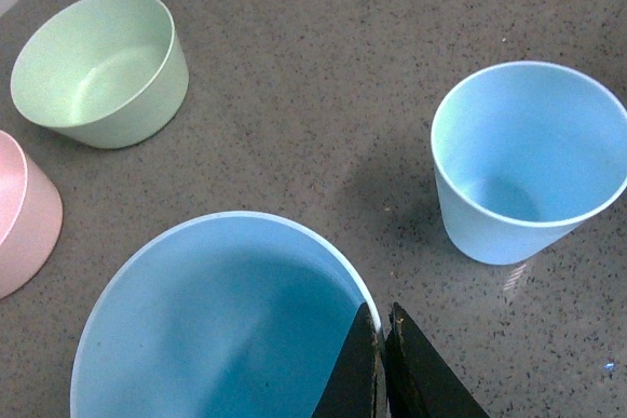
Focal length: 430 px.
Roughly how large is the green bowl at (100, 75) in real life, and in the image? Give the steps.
Actual span ~ 11.4 cm
Edges: (13, 100), (180, 49)
Span in the image = sqrt((180 - 13)**2 + (100 - 49)**2) = 175 px
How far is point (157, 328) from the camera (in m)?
0.128
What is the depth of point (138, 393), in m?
0.119
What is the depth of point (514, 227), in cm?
15.5
